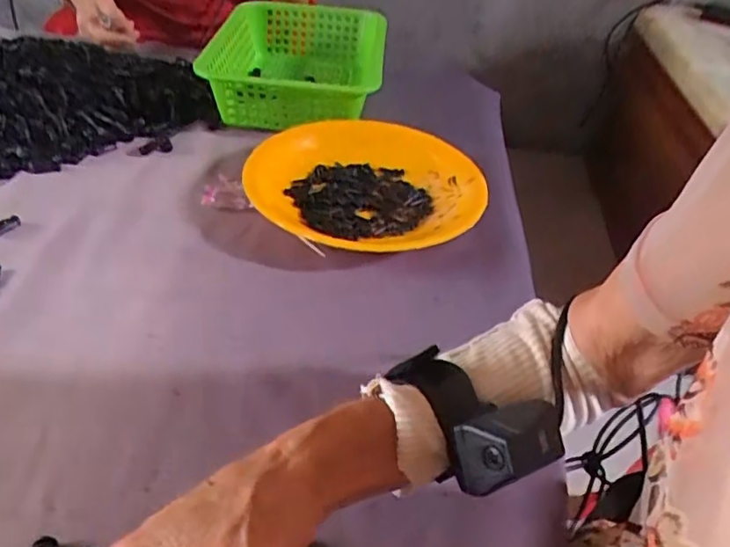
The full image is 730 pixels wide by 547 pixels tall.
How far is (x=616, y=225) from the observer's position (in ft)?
5.598

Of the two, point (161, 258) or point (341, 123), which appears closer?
point (161, 258)

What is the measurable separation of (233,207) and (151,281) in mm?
149

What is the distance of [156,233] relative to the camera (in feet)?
1.814

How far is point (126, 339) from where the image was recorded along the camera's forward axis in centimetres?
46.7

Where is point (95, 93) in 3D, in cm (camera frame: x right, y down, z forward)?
(-31.6, -21.1, 70.7)

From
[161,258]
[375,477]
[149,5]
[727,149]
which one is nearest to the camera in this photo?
[727,149]

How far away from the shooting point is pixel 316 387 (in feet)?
1.518

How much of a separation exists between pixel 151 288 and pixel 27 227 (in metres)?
0.176

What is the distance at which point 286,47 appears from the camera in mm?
918

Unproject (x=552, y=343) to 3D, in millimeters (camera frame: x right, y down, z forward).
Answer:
(112, 42, 360)

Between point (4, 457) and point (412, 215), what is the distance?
16.32 inches

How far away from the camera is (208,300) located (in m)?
0.502

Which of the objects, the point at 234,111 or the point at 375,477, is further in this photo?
the point at 234,111

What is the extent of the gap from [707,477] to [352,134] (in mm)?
551

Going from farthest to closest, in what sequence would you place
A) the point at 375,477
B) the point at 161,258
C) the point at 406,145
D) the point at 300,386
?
1. the point at 406,145
2. the point at 161,258
3. the point at 300,386
4. the point at 375,477

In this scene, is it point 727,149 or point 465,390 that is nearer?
point 727,149

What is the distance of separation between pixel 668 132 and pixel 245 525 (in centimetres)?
171.3

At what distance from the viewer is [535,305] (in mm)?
390

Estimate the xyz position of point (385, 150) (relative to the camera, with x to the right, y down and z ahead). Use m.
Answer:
(0.024, -0.141, 0.692)

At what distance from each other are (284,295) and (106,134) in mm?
331

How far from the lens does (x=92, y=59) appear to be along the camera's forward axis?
75.5 centimetres

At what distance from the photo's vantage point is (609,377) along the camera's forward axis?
350 millimetres
